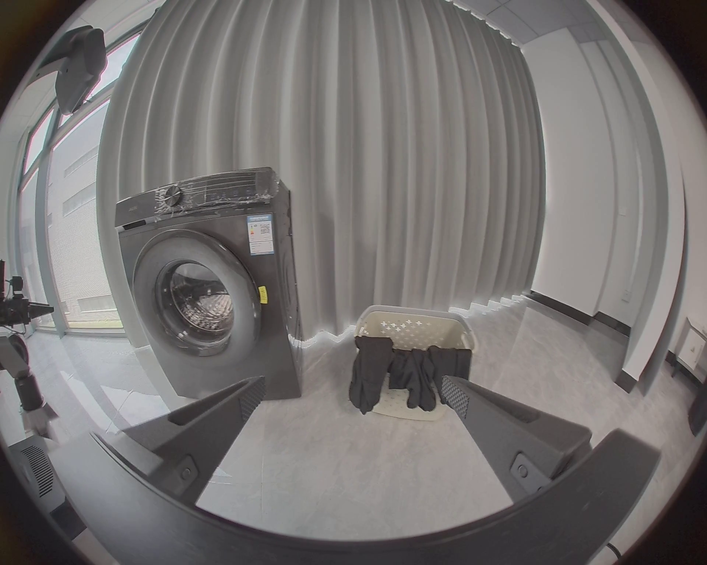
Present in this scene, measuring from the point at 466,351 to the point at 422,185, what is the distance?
94.3cm

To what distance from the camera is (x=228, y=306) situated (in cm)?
60.8

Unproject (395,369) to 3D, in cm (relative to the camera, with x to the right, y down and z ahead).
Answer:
(11.8, 24.7, 50.6)

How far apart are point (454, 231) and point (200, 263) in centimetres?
130.6

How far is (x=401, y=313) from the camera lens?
74.9 cm

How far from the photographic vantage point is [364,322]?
0.714 meters

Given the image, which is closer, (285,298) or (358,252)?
(285,298)

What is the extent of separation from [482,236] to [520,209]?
1.903 feet

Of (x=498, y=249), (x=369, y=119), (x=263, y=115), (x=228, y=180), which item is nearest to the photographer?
(x=228, y=180)

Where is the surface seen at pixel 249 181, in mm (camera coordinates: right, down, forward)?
(-279, -269, 435)

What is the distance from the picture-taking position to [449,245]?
1.167 meters

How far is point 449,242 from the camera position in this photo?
3.809 feet

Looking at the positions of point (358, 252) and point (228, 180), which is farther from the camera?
point (358, 252)

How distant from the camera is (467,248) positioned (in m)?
1.248

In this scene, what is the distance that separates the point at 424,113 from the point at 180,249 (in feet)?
4.396

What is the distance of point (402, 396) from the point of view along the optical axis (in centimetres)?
58.0

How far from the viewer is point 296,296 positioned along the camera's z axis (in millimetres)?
956

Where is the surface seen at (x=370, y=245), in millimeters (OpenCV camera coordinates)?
(91, -203, 1035)

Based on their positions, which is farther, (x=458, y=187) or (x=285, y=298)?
(x=458, y=187)

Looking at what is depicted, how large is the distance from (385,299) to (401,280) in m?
0.161

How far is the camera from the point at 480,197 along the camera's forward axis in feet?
3.651

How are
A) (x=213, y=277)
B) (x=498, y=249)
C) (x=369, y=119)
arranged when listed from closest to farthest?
(x=213, y=277), (x=369, y=119), (x=498, y=249)

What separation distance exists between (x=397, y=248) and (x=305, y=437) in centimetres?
101.2
